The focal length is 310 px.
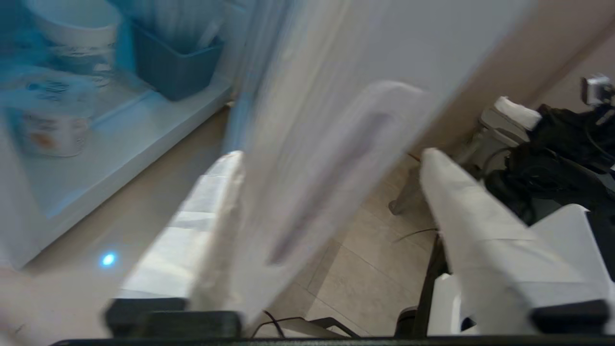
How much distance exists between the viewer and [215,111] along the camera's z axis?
48.5 centimetres

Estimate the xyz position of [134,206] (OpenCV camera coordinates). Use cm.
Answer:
(-20.1, 3.5, 36.5)

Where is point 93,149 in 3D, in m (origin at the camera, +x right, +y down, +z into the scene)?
(-0.227, -0.029, 0.334)

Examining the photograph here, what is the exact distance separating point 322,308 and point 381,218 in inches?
26.97

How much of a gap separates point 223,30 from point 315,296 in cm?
118.2

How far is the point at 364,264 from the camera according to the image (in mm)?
1572

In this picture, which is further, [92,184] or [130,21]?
[130,21]

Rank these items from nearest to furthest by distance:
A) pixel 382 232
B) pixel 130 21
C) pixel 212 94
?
pixel 130 21 < pixel 212 94 < pixel 382 232

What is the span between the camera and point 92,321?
0.285m

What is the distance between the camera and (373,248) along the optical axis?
1657 millimetres

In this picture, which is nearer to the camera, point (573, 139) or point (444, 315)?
point (444, 315)

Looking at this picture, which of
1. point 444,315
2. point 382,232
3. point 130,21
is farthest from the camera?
point 382,232

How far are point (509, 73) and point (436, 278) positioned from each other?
133.2cm

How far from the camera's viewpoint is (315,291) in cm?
137.4

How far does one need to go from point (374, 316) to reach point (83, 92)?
1.433 metres

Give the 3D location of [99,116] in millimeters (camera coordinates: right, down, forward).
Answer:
(-240, -71, 362)

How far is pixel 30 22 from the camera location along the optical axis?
31.0cm

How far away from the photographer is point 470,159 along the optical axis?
147.4 cm

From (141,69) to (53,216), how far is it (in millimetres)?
216

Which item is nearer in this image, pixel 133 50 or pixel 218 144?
pixel 133 50

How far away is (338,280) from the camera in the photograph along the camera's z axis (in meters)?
1.454

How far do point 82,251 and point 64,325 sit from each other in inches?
2.75

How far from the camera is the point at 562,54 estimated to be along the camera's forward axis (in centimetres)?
126.7
